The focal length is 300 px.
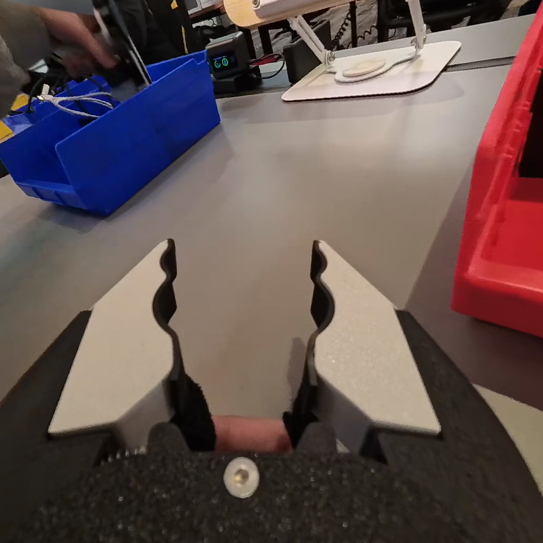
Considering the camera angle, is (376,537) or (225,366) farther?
(225,366)

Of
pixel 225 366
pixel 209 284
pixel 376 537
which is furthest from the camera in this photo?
pixel 209 284

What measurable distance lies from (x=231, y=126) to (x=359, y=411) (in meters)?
0.512

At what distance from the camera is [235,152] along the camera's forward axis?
0.414 m

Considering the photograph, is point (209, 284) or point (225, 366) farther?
point (209, 284)

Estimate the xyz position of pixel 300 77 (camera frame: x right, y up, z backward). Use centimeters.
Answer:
(4.6, 34.7, -53.6)

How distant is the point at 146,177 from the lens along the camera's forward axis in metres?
0.417

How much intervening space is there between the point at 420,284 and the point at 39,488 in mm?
205

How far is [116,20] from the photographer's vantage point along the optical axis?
0.370 m

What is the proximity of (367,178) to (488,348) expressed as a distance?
183 mm

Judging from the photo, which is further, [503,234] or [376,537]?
[503,234]

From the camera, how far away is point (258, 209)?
0.305m

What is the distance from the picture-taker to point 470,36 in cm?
46.6

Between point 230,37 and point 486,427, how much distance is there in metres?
0.697

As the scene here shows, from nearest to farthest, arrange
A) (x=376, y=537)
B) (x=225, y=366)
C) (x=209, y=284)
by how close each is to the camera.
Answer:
(x=376, y=537)
(x=225, y=366)
(x=209, y=284)

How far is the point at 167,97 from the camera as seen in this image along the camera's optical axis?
405 millimetres

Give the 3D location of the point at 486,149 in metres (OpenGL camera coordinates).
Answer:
(0.072, 0.042, -0.109)

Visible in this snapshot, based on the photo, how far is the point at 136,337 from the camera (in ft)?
0.257

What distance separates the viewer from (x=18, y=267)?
353mm

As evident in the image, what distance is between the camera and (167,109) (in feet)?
1.348

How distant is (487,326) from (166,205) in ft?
1.098

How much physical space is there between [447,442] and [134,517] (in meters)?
0.058

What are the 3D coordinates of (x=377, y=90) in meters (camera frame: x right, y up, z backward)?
(0.139, 0.245, -0.415)
